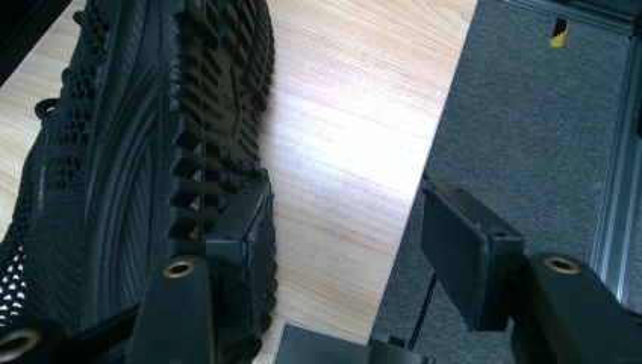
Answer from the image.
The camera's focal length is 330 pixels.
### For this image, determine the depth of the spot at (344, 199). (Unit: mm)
189 mm

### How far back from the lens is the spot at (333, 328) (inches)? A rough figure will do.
7 in

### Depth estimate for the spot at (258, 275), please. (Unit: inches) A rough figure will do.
3 in

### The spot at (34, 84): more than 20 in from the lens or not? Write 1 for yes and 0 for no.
0

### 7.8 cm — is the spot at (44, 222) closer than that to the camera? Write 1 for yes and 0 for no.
0

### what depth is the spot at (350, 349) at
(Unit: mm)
163 mm

